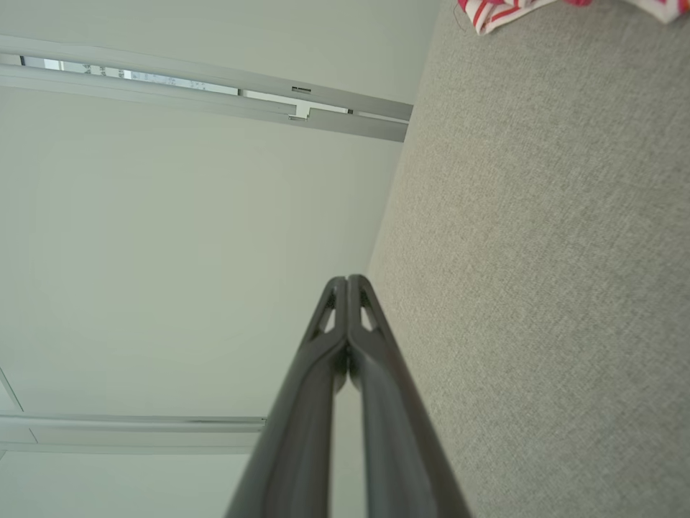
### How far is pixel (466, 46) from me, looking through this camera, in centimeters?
around 27.5 centimeters

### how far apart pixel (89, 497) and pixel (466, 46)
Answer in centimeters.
around 142.8 centimeters

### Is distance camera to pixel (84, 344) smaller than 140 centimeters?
yes

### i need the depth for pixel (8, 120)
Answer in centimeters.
around 61.3 centimeters

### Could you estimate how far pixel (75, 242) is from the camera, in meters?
around 0.762 meters

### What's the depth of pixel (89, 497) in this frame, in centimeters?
around 100.3 centimeters

